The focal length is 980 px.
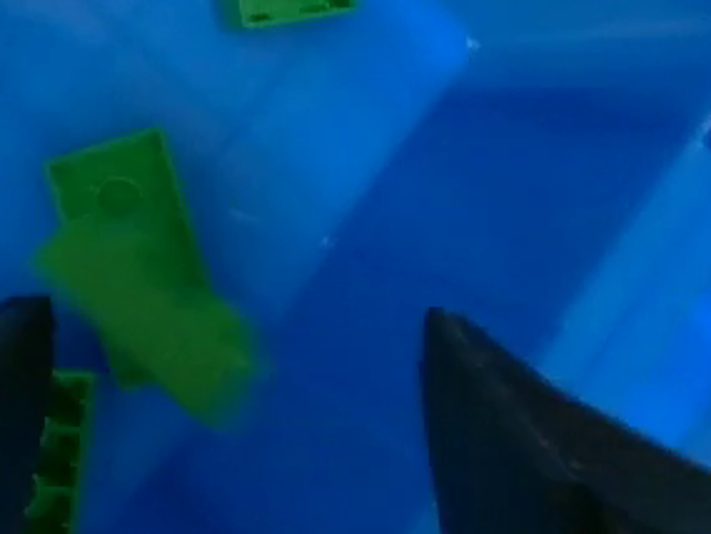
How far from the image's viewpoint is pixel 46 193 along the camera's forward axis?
25.2 centimetres

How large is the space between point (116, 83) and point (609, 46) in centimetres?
12.6

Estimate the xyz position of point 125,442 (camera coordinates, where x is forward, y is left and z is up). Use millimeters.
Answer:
(271, 64, -49)

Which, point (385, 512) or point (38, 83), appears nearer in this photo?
point (385, 512)

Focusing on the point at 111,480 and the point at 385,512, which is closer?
the point at 385,512

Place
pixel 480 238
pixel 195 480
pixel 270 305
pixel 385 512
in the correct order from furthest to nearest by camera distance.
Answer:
pixel 270 305
pixel 195 480
pixel 480 238
pixel 385 512

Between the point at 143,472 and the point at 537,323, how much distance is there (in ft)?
0.43

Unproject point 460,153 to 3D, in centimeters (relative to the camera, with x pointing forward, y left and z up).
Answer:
(26.7, -2.8, 3.1)

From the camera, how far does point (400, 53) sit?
28.6 centimetres

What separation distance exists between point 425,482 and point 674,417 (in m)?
0.27

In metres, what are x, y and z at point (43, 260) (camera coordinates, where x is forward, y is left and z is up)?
(0.247, 0.080, 0.002)

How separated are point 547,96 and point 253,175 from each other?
0.08m

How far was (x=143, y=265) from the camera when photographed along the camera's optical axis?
25.2 cm

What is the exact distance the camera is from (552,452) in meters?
0.09

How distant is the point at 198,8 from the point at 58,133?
0.167 feet

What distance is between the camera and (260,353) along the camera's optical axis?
27.5 cm

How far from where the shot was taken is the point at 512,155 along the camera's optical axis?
0.811ft

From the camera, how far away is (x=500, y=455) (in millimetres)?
90

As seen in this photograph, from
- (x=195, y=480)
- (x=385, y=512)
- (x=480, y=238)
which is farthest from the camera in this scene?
(x=195, y=480)

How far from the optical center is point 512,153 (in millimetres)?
248

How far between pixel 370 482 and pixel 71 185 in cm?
10.9

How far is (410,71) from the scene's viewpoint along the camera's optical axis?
0.29 metres
